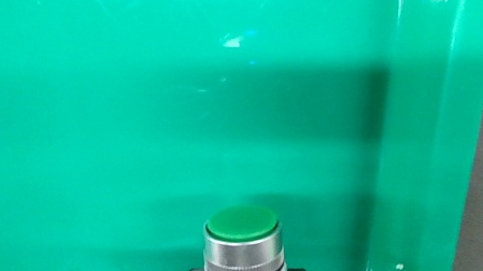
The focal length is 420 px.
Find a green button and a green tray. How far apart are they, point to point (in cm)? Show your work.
Green button: at (243, 224), depth ≈ 14.2 cm
Green tray: at (153, 60), depth ≈ 15.7 cm
Difference in the image plane ≈ 6.9 cm
Depth difference = 15.7 - 14.2 = 1.5 cm
Straight-line distance = sqrt(difference in the image plane^2 + depth difference^2) = sqrt(6.9^2 + 1.5^2) = 7.1 cm
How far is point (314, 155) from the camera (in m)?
0.17
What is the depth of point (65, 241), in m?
0.18
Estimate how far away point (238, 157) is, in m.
0.17
